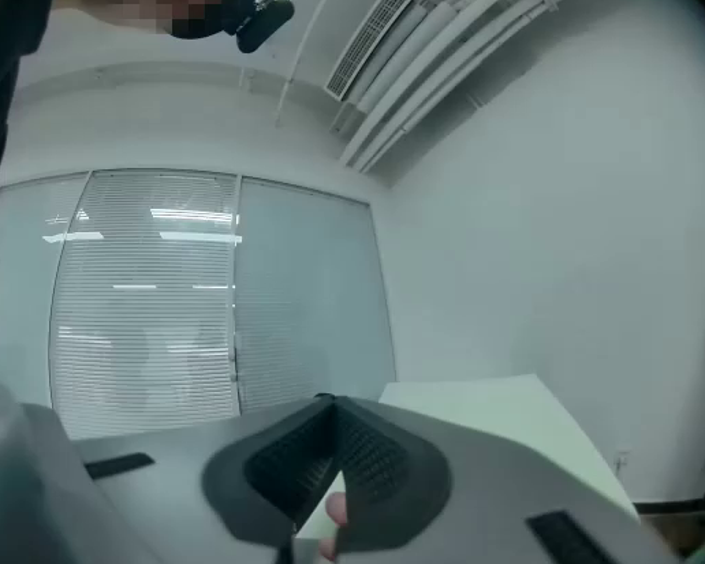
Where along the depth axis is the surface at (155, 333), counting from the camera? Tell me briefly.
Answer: The surface at (155, 333) sits about 0.72m away.
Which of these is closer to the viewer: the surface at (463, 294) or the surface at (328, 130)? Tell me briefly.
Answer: It's the surface at (463, 294).
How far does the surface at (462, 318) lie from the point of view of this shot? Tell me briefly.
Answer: Roughly 1.26m from the viewpoint.
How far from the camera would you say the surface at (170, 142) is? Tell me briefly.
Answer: Maybe 0.96m.
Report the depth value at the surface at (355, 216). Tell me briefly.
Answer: Its depth is about 1.62m.
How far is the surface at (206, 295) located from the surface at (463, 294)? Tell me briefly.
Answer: That's roughly 1.52m.
